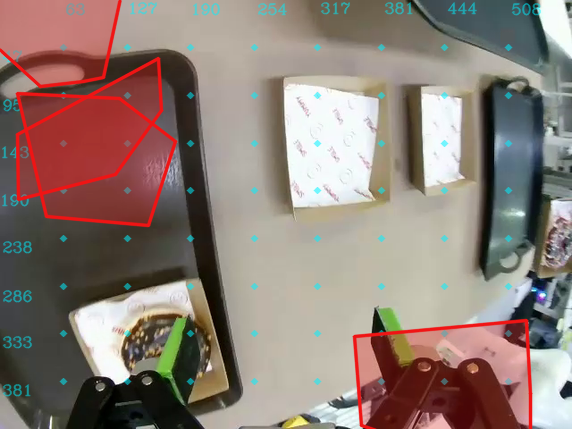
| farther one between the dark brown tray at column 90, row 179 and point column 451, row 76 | point column 451, row 76 |
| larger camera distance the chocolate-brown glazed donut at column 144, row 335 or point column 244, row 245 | point column 244, row 245 |
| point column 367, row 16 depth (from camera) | 339 mm |
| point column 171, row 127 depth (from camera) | 275 mm |
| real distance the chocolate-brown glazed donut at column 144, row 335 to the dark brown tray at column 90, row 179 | 153 mm |
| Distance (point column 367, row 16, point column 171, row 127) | 273 mm |
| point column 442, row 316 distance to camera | 535 mm |
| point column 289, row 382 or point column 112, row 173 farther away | point column 289, row 382 |
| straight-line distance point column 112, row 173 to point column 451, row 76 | 476 mm |
